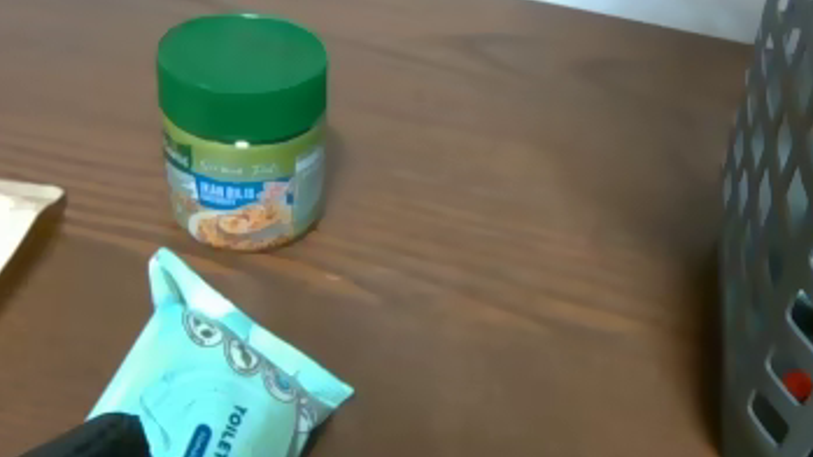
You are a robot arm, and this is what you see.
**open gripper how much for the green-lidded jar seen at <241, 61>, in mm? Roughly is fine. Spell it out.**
Sixty-one millimetres

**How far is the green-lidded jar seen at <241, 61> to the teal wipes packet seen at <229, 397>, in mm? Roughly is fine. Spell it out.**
One hundred thirty-six millimetres

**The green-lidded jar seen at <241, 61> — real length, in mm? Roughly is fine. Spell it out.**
Ninety-nine millimetres

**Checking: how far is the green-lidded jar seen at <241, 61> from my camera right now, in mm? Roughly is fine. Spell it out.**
Two hundred ninety-seven millimetres

